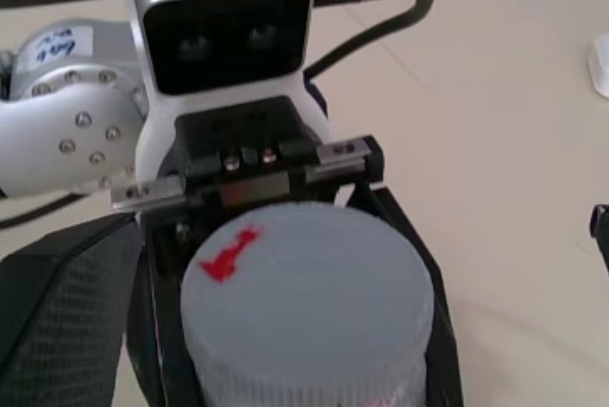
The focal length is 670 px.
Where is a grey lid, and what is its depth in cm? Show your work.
Position in the image: (305, 295)
Endpoints: (181, 309), (432, 309)
Span in the image = 432 - 181 = 251 px
Actual span: about 4.6 cm
Depth = focal length * actual span / span in the image = 670 * 4.6 / 251 = 12.3 cm
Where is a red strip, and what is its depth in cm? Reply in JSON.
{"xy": [220, 270], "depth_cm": 12.8}
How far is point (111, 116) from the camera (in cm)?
24.6
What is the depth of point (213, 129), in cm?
19.0
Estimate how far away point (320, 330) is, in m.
0.12
